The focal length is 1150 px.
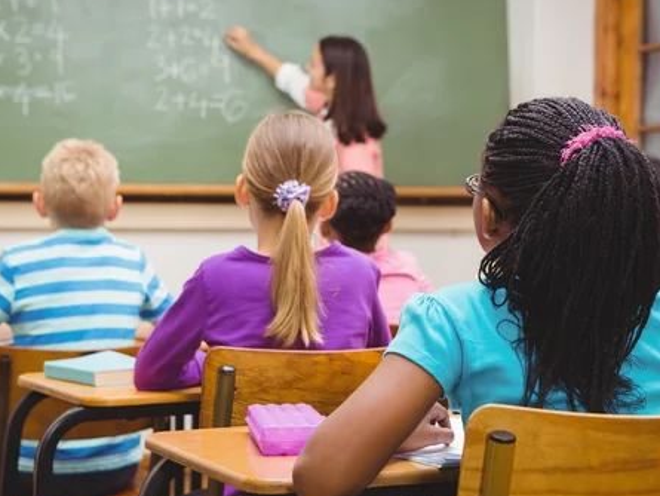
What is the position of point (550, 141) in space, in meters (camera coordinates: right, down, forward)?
(0.26, -0.12, 1.33)

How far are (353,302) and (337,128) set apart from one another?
8.08ft

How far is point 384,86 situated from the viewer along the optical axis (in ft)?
16.0

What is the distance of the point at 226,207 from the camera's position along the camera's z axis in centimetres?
460

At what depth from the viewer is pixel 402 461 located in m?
1.30

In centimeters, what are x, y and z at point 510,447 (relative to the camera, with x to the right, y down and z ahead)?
(17, 18, 107)

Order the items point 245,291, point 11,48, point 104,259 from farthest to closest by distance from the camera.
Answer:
point 11,48
point 104,259
point 245,291

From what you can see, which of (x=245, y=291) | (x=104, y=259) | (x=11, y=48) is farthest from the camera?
(x=11, y=48)

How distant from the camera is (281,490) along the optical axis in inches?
47.7

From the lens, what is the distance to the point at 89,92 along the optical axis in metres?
4.40

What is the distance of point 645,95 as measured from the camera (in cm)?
484

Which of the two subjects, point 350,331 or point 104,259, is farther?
point 104,259

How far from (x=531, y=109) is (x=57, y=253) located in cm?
163

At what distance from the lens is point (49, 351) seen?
91.3 inches

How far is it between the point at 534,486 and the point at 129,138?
357 centimetres

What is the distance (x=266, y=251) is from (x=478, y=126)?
3.01m

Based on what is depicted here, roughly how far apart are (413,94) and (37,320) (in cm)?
257

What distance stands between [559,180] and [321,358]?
23.9 inches

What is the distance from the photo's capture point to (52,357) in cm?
234

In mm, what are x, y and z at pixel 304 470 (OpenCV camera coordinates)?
(-26, 230, 1195)

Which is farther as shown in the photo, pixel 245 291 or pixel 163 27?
pixel 163 27

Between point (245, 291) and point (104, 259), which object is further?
point (104, 259)

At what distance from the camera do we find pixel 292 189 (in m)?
2.18
